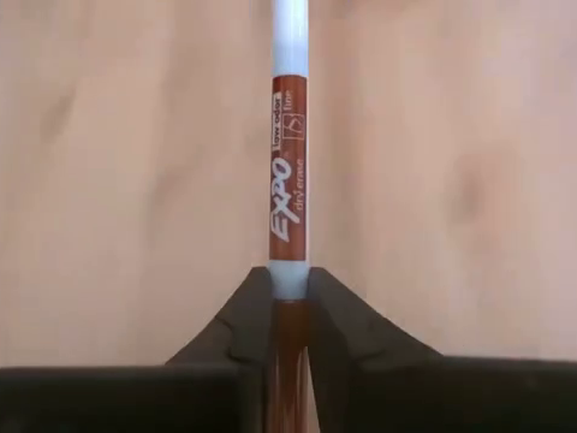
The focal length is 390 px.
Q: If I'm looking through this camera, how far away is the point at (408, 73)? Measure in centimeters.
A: 20.3 cm
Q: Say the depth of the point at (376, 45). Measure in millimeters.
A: 207 mm
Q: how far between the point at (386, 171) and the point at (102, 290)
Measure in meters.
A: 0.134 m
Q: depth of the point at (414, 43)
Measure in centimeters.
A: 20.9 cm
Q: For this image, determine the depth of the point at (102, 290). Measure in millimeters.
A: 154 mm
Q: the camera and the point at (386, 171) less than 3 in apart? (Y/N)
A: N
